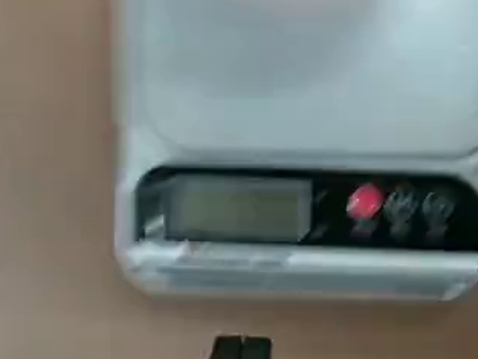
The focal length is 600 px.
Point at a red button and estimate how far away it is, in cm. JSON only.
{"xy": [367, 199], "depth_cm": 23.5}
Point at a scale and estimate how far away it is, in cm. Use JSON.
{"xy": [319, 95], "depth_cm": 21.6}
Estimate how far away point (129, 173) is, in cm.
23.3
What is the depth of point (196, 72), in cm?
21.4
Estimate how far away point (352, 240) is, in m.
0.238
